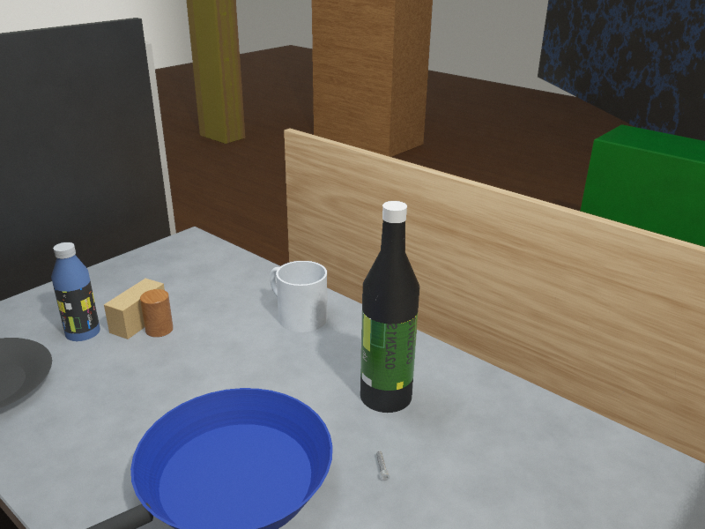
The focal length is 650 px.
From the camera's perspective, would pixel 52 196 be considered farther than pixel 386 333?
Yes

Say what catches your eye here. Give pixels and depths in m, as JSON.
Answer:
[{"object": "bolt", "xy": [382, 467], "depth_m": 0.817}, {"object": "bottle", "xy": [74, 294], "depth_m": 1.025}, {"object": "cylinder", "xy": [156, 313], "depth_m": 1.055}, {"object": "box", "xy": [129, 309], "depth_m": 1.056}]

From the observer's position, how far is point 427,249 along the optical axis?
1.419 m

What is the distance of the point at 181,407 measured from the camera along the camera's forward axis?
0.862m

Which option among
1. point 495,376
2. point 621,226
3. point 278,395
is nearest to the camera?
point 278,395

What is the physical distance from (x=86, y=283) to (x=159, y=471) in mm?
369

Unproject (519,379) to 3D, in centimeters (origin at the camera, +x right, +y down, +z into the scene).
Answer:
(25.4, 17.5, 99.1)

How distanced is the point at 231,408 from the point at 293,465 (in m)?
0.126

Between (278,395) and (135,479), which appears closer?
(135,479)

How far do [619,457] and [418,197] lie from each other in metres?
0.695

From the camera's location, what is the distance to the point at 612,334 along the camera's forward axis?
119.6cm

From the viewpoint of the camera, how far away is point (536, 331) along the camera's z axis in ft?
4.285

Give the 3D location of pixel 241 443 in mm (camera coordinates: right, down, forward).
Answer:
(-147, 236, 860)

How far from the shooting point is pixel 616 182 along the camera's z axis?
6.791ft

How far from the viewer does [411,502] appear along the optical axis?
2.564 ft

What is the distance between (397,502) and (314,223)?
3.116ft

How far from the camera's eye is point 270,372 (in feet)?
3.277

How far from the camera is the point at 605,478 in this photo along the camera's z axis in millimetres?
819
